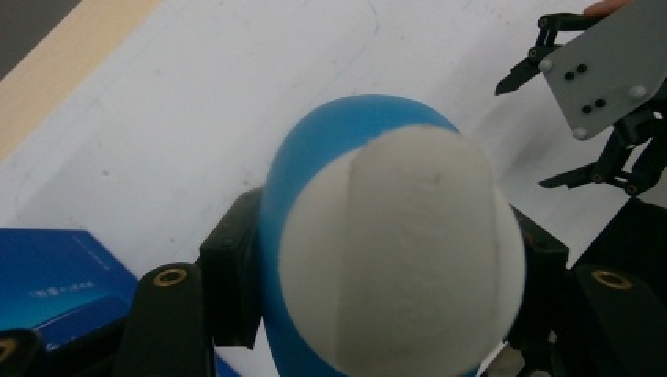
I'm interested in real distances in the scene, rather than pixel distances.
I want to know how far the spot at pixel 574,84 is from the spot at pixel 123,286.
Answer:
around 37.8 cm
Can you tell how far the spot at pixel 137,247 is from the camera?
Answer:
around 34.0 cm
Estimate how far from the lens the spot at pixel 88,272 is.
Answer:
around 28.9 cm
